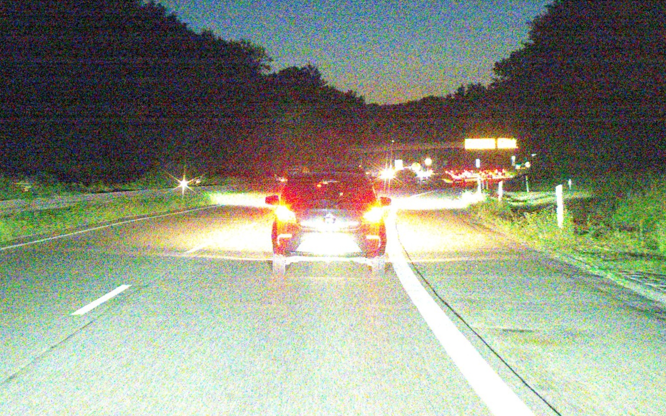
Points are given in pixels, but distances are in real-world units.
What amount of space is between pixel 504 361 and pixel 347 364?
1.36m

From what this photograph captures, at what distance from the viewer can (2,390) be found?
34.8 feet

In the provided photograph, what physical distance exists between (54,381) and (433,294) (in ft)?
29.3

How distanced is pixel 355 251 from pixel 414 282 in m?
1.13

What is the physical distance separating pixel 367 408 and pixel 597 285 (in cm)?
1223

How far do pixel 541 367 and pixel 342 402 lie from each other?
2594mm

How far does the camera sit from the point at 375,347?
13701mm

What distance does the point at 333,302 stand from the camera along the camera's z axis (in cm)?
1826

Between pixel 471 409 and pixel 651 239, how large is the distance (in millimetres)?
23042

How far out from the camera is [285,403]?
10.3m

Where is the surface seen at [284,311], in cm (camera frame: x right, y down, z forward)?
(-52, 110, 1701)

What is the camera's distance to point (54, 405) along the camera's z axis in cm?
1013

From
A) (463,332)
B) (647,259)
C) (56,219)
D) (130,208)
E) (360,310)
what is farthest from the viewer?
(130,208)

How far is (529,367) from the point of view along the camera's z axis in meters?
12.5

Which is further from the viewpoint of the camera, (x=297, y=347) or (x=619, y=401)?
(x=297, y=347)

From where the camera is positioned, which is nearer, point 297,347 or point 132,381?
point 132,381

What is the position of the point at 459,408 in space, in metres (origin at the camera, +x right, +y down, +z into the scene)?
(0.81, 1.29, 10.20)

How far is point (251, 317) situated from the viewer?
636 inches

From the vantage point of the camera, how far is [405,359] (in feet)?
42.0

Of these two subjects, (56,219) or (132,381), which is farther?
(56,219)

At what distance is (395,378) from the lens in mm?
11648

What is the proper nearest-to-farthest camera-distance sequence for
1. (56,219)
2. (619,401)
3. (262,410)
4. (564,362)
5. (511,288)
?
(262,410), (619,401), (564,362), (511,288), (56,219)

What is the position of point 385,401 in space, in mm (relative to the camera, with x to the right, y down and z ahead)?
(350, 1283, 10573)
